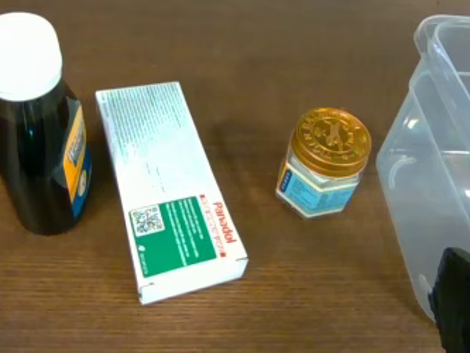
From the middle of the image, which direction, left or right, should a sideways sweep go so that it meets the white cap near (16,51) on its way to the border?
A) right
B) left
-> B)
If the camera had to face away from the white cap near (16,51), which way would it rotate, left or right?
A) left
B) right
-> B)
